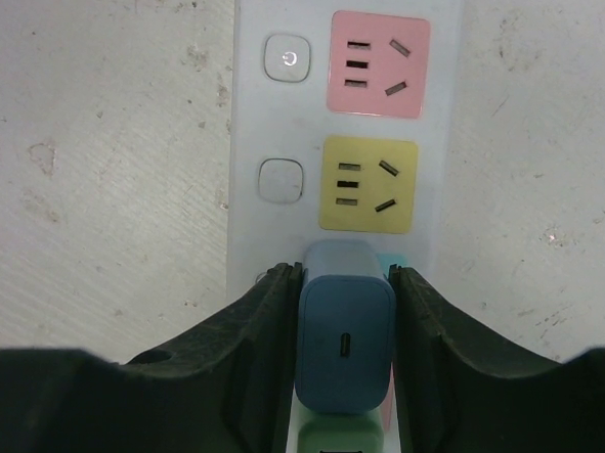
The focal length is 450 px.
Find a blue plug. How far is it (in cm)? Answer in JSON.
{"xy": [345, 331], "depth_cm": 12.7}
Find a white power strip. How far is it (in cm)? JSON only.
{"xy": [250, 106], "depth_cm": 15.6}
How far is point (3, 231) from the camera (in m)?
0.181
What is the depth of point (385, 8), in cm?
15.1
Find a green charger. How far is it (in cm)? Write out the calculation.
Location: (337, 444)
Opposite edges: (298, 432), (383, 432)
Apparent size = 383 - 298 = 85 px
Real size ~ 2.5 cm
Depth = focal length * real size / apparent size = 450 * 2.5 / 85 = 13.2 cm
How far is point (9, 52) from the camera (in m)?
0.169
